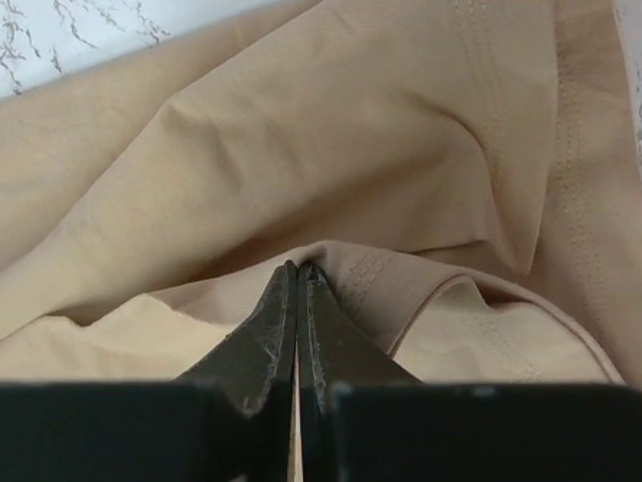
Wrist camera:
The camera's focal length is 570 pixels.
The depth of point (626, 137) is 0.179m.
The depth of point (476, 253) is 0.201m.
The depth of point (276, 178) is 0.209m.
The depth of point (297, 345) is 0.097m.
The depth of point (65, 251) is 0.235m.
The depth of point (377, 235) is 0.208m.
